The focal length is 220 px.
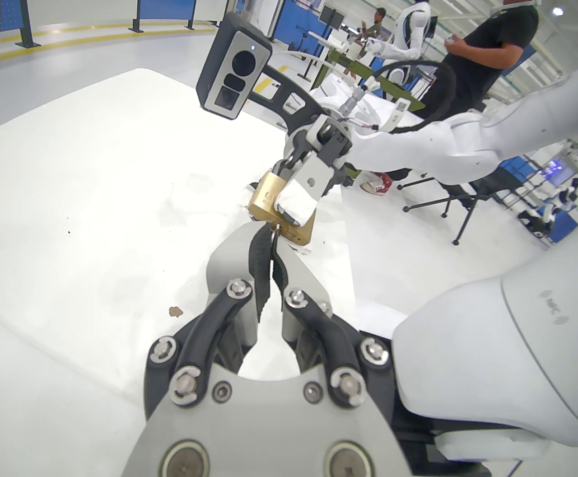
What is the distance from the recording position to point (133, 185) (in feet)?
1.00

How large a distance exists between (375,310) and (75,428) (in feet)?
2.36

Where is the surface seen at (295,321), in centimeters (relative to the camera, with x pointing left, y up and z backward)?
(-0.8, -3.1, -8.2)

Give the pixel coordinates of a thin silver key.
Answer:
(274,233)

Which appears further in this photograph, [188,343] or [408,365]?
[408,365]

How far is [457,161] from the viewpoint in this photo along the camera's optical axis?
1.182 ft

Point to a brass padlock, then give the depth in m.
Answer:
[271,206], 0.128 m

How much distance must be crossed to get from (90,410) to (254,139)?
0.54 metres

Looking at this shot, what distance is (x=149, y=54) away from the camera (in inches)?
84.17

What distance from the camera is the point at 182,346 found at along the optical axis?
0.07 metres

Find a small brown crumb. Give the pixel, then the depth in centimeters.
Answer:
(175, 311), 22.8 centimeters

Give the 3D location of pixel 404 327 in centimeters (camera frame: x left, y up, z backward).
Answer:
(-22.9, -15.1, -36.8)

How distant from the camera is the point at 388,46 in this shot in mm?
1697

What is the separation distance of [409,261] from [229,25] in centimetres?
191.9

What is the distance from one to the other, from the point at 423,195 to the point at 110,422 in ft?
11.22

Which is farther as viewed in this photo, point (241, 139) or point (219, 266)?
point (241, 139)

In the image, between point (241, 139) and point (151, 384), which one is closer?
point (151, 384)

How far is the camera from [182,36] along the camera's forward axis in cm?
294.9

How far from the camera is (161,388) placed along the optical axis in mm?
63

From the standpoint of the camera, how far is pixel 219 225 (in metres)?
0.32
